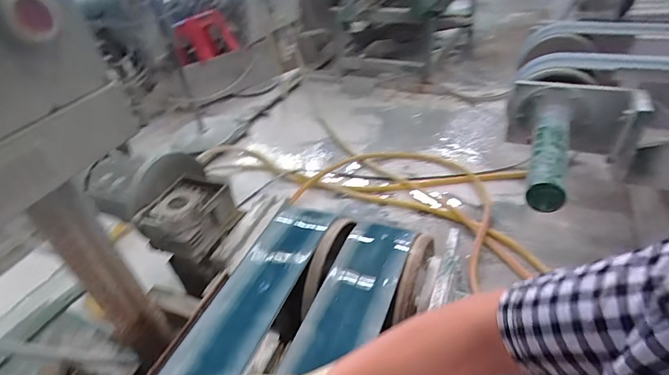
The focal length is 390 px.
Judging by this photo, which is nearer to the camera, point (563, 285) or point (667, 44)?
point (563, 285)

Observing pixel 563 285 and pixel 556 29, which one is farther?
pixel 556 29

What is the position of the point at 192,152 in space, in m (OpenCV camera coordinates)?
(-0.916, -0.223, 2.513)

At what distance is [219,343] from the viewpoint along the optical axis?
1.864 ft

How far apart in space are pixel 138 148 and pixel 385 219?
1461mm

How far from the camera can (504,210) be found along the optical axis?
6.036ft

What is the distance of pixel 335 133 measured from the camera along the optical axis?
8.152ft

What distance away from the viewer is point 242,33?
262.5cm

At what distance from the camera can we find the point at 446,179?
6.695ft

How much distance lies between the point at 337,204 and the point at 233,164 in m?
0.680

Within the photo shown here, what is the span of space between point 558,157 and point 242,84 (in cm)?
220.9

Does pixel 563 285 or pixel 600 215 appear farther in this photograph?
pixel 600 215

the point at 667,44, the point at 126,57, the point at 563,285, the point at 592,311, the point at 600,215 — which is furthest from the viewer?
the point at 126,57

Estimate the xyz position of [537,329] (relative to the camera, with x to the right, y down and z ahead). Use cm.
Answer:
(14.4, 10.1, 27.7)

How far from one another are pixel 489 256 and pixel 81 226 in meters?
1.476

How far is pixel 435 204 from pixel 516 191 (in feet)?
1.309

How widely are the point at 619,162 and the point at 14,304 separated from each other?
7.568 ft

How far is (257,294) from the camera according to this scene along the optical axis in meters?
0.641

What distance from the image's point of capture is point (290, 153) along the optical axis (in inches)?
93.14

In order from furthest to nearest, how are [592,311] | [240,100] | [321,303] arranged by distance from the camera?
[240,100], [321,303], [592,311]

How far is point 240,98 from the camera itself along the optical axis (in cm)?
282.5

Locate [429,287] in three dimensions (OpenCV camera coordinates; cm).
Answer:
(16.2, 17.1, 66.6)

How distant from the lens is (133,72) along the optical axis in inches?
80.14
